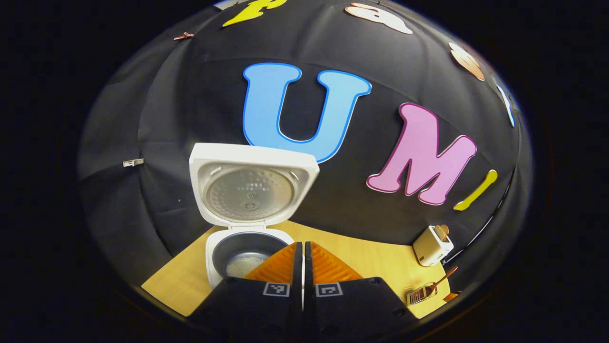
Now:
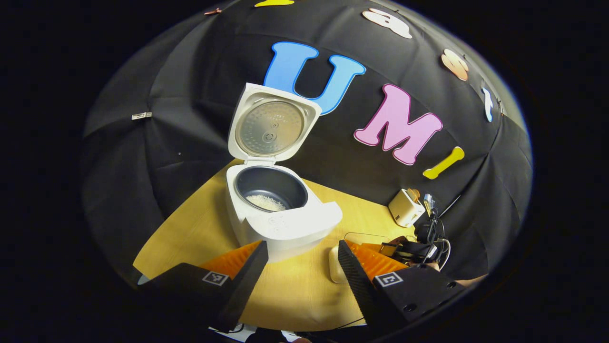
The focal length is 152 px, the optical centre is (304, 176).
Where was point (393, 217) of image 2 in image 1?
[417, 258]
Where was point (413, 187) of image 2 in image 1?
[441, 223]
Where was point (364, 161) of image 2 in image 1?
[383, 208]
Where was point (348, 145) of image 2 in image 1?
[361, 194]
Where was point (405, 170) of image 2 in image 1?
[432, 209]
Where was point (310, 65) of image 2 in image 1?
[294, 90]
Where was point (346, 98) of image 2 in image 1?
[351, 133]
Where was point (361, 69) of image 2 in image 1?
[365, 87]
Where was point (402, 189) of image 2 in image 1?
[430, 226]
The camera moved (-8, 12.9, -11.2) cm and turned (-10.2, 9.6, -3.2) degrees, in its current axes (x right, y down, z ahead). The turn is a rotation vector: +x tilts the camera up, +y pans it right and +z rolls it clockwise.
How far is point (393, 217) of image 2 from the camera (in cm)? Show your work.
In image 1: (417, 258)
Lens distortion: too large to triangulate
Depth by eye: about 77.4 cm
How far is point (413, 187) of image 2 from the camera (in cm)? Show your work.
In image 1: (441, 223)
Lens distortion: too large to triangulate
Depth by eye: about 70.7 cm
